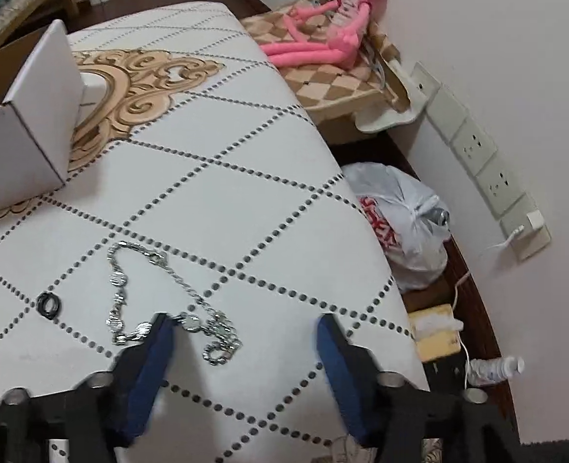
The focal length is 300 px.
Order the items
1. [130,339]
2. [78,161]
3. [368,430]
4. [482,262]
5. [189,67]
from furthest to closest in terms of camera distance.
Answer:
1. [482,262]
2. [189,67]
3. [78,161]
4. [130,339]
5. [368,430]

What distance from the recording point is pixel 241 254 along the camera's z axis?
13.9 cm

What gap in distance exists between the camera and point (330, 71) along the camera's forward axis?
61.3 centimetres

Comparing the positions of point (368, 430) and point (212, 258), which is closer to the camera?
point (368, 430)

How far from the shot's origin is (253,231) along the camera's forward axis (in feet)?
0.479

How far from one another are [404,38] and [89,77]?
0.632 metres

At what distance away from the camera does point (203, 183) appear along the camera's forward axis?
157 mm

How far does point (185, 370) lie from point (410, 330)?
104 mm

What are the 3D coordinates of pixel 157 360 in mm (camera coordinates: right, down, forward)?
(-42, 43, 89)

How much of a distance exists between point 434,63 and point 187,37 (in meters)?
0.502

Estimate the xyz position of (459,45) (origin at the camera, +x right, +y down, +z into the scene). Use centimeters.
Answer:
(33.9, -34.4, 41.7)

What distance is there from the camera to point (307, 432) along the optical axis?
0.342ft

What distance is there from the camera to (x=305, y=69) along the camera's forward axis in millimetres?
612

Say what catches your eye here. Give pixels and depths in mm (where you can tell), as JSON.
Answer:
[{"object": "silver chain", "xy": [118, 280]}, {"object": "plastic bag", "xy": [399, 219], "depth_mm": 485}, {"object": "pink plush toy", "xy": [346, 46]}]

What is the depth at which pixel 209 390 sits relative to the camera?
108mm

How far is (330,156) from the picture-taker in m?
0.178

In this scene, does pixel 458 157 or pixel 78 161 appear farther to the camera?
pixel 458 157

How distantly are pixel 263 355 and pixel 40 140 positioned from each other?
156 mm
